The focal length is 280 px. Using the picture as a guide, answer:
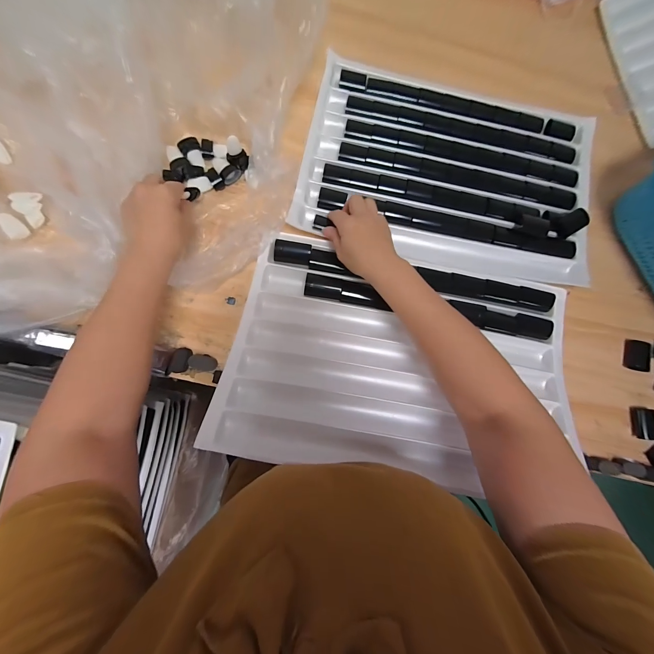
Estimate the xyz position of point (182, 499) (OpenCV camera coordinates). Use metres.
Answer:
(-0.346, 0.414, 0.668)

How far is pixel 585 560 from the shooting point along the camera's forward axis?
0.18m

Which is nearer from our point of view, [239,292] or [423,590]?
[423,590]

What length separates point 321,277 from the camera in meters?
0.43

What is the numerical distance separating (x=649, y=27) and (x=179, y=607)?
1116 mm

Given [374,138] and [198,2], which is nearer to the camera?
[198,2]

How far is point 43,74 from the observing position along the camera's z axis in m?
0.35

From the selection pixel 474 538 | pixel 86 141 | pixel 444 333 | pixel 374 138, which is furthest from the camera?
pixel 374 138

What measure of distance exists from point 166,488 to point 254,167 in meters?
0.69

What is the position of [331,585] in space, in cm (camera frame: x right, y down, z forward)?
(0.3, 16.9, 18.2)

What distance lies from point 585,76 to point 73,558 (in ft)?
3.42

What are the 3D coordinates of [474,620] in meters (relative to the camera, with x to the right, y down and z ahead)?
(0.086, 0.172, 0.163)

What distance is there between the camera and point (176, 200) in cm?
35.9

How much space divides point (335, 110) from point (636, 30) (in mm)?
637

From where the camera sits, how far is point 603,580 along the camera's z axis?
17.6cm

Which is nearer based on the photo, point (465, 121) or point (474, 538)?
point (474, 538)

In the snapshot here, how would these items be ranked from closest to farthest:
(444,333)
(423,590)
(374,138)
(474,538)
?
(423,590) < (474,538) < (444,333) < (374,138)

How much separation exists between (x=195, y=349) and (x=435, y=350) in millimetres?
345

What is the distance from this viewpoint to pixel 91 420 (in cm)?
26.0

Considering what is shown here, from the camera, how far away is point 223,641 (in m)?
0.15

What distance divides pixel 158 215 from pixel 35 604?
1.141 feet

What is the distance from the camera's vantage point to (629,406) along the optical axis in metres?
0.45

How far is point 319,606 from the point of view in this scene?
0.568ft
